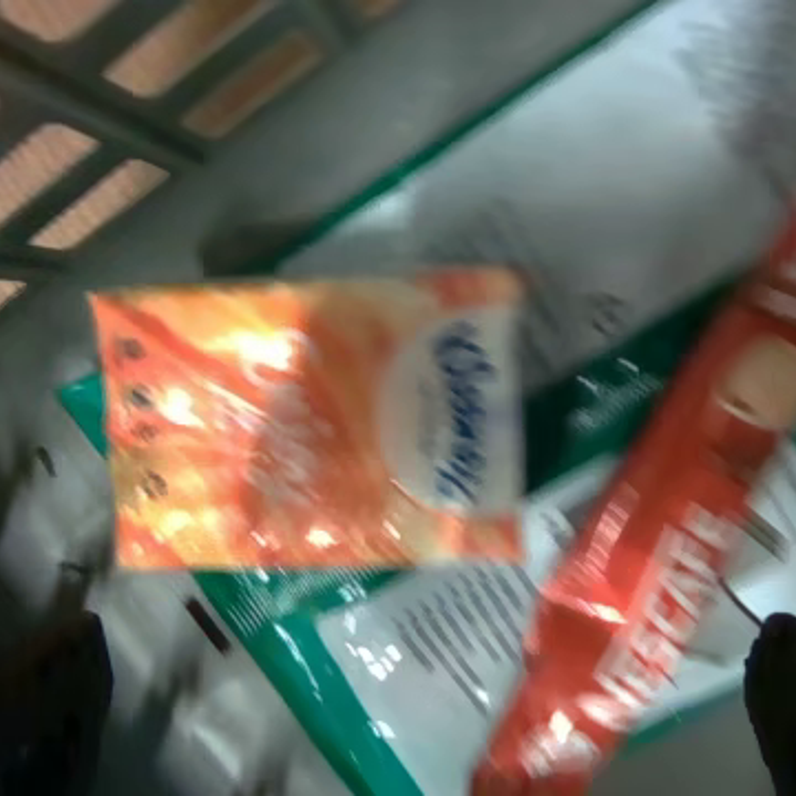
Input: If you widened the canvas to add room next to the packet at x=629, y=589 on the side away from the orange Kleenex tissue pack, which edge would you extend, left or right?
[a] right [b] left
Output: [a]
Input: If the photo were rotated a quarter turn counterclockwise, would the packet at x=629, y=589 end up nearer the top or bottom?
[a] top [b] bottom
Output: [a]
